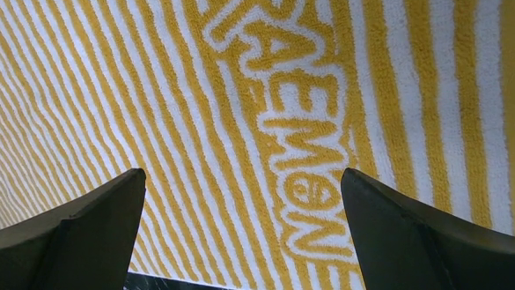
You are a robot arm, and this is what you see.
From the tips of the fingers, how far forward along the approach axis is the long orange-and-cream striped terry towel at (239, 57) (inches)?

2.9 in forward.

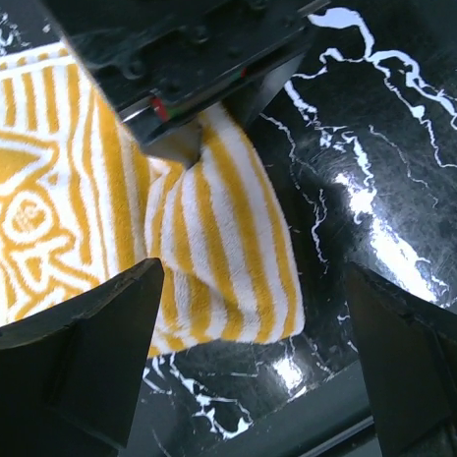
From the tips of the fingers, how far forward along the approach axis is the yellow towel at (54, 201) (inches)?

2.9 in forward.

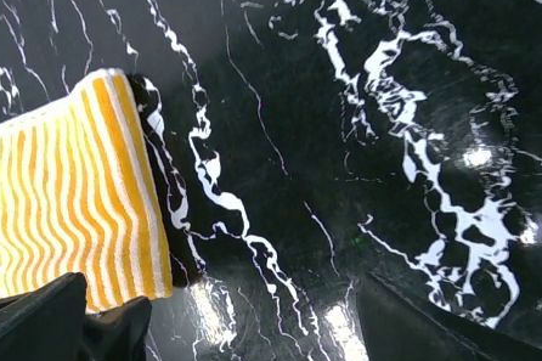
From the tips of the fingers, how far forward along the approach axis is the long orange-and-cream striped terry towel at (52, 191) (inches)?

7.9 in forward.

